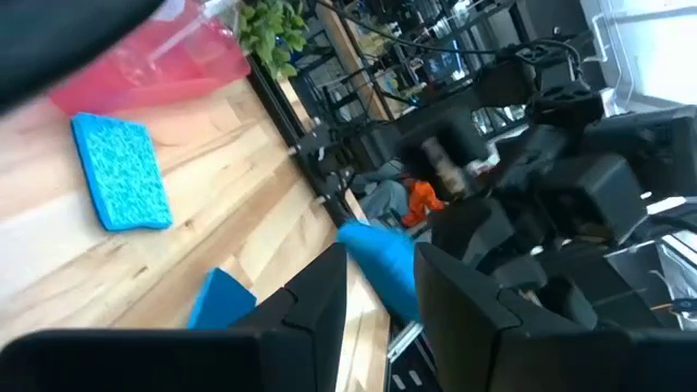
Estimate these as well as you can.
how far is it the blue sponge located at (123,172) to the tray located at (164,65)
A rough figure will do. approximately 15 centimeters
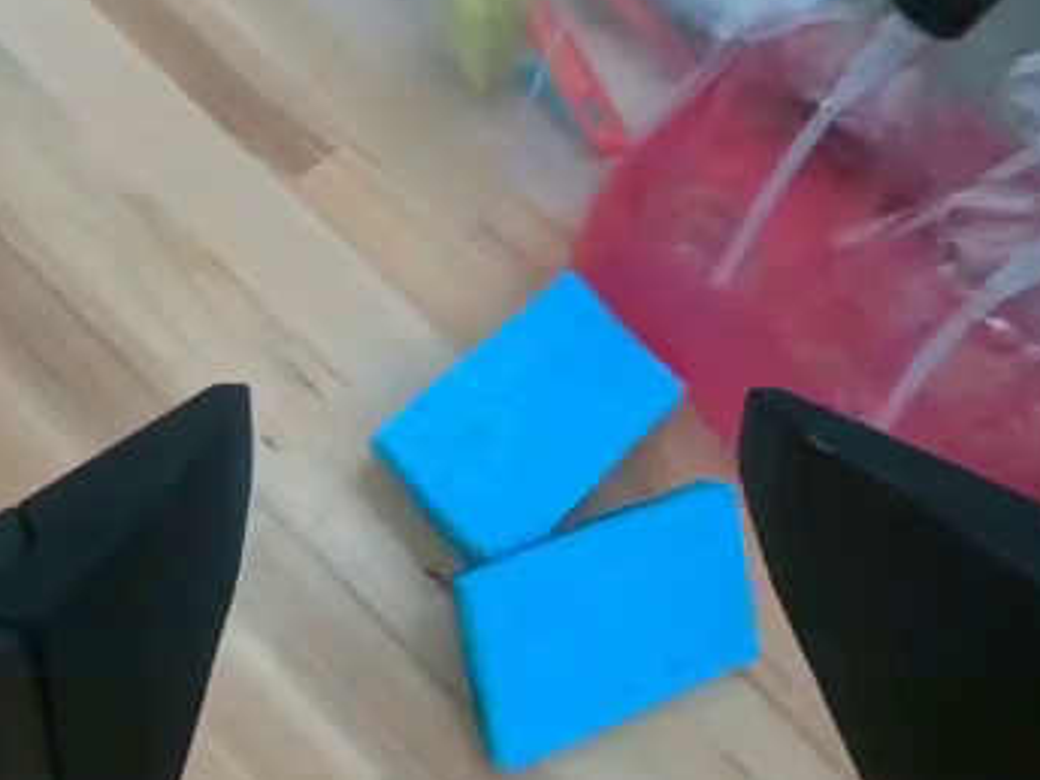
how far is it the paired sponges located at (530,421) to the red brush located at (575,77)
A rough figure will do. approximately 14 centimeters
